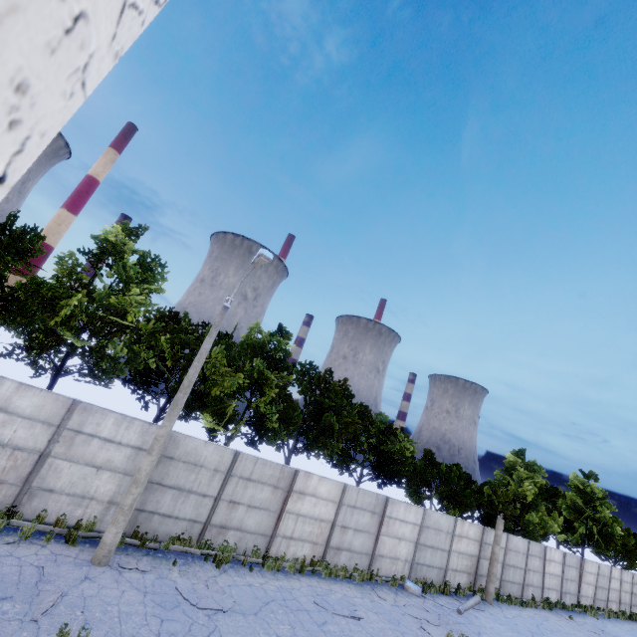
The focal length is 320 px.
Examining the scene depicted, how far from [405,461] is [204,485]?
16913mm

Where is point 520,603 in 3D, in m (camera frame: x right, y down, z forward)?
(12.96, 18.34, 20.48)

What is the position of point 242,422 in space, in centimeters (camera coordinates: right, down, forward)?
(-400, 546, 1672)

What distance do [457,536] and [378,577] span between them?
6.69 m

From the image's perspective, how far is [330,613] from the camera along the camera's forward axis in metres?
11.4

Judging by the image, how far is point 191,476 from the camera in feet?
40.3

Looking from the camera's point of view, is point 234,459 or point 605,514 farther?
point 605,514

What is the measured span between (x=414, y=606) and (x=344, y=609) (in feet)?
15.8

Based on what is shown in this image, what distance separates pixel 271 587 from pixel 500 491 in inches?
989

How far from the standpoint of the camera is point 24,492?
9.89m

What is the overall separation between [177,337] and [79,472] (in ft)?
20.2

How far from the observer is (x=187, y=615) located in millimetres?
8625

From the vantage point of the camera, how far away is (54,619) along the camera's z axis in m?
6.97

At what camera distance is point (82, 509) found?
10594 mm

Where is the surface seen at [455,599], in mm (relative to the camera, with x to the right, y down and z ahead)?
(7419, 15242, 17266)

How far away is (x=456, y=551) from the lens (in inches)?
765

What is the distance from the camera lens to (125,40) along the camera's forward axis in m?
0.66

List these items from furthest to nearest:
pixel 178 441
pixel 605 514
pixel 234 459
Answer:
pixel 605 514, pixel 234 459, pixel 178 441

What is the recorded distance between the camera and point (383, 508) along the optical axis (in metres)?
16.9

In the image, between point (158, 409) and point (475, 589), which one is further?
point (475, 589)

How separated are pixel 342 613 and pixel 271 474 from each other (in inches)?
215

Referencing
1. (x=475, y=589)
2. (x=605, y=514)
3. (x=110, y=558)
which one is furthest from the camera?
(x=605, y=514)

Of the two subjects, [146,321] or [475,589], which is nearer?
[146,321]
